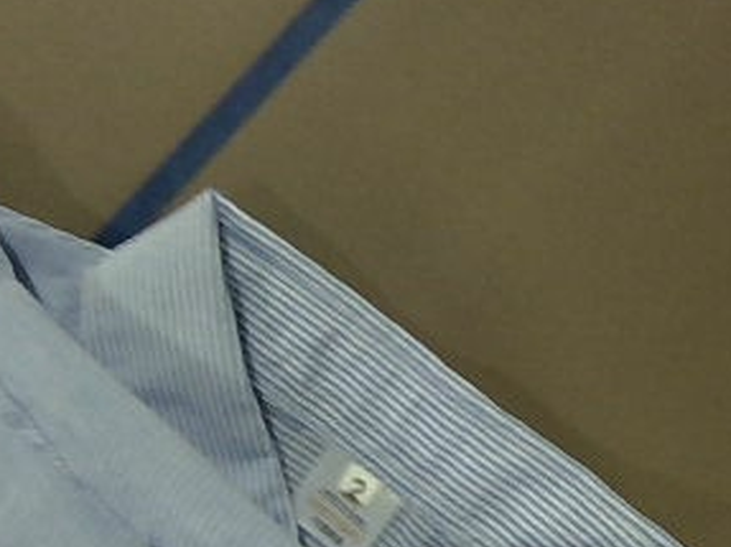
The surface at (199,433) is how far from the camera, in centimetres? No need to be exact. about 32 centimetres
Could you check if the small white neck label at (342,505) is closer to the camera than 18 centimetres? no
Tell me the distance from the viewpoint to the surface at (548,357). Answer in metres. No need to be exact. about 0.32 metres
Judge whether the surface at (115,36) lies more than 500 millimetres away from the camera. no
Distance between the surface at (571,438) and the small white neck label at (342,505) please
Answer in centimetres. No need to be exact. about 6 centimetres
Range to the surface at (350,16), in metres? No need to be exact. about 0.33 metres
